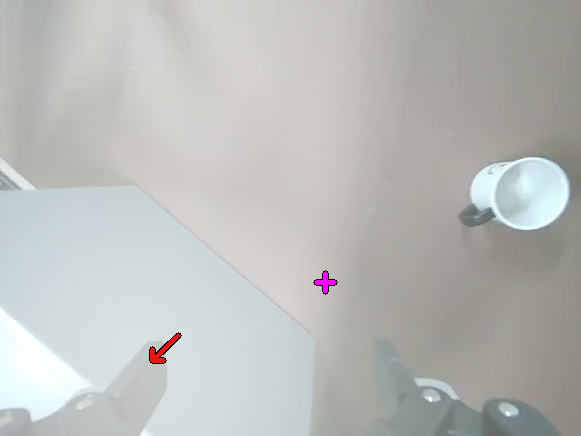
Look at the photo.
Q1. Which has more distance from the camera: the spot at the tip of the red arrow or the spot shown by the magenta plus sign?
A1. spot shown by the magenta plus sign

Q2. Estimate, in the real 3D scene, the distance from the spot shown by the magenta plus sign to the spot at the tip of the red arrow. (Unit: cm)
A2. 46.8

